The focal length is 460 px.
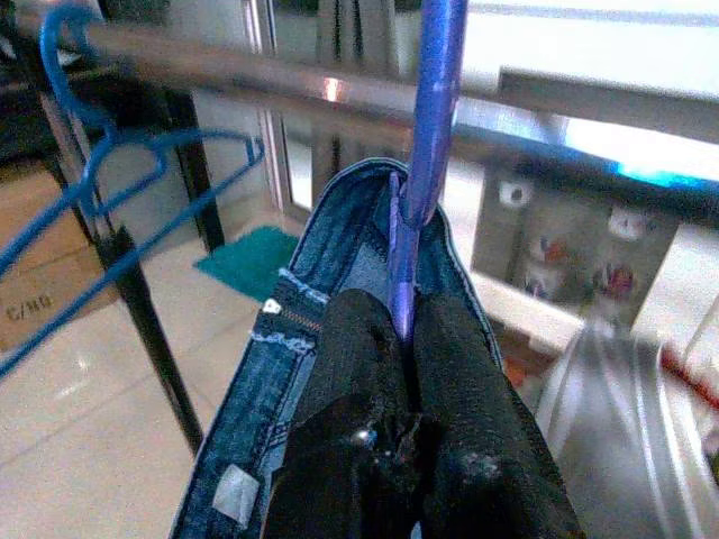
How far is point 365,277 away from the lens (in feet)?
0.577

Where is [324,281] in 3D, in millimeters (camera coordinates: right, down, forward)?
(-15, 7, 181)

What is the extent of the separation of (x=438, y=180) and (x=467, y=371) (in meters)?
0.035

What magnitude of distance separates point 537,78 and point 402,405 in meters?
0.536

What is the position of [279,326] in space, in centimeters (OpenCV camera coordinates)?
(-3.6, 2.7, 19.8)

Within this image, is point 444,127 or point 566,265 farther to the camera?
point 566,265

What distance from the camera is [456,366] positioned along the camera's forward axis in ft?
0.225

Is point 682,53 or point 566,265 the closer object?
point 682,53

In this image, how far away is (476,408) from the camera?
0.205 ft

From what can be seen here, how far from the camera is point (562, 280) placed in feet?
2.249

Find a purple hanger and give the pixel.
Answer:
(434,124)

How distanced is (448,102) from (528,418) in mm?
50

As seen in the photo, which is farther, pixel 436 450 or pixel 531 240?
pixel 531 240

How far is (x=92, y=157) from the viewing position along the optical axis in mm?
239

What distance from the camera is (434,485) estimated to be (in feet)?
0.198

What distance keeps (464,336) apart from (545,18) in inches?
20.25

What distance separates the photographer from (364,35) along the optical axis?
3.127 feet

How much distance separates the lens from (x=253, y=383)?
0.201m
